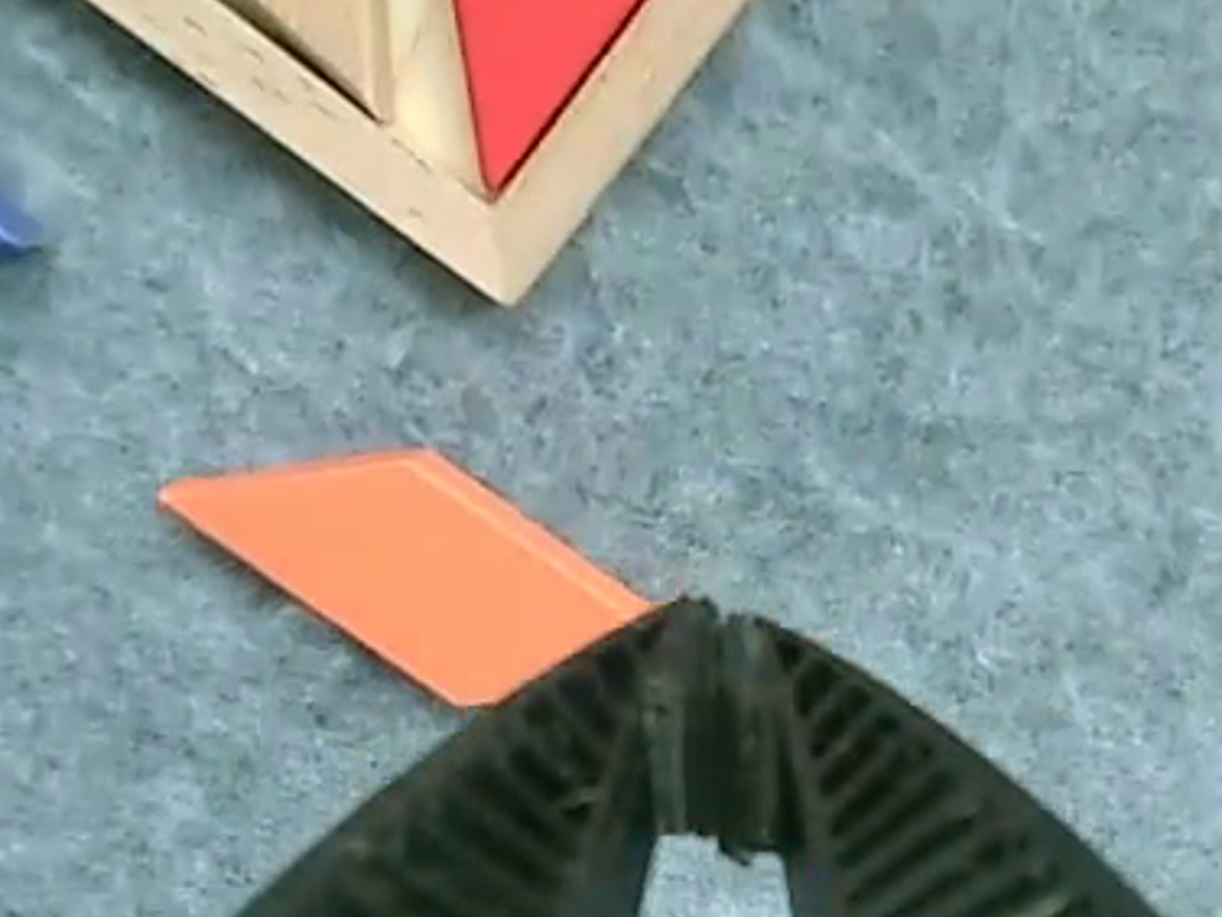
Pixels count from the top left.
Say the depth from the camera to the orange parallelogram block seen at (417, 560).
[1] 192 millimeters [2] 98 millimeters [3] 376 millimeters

1

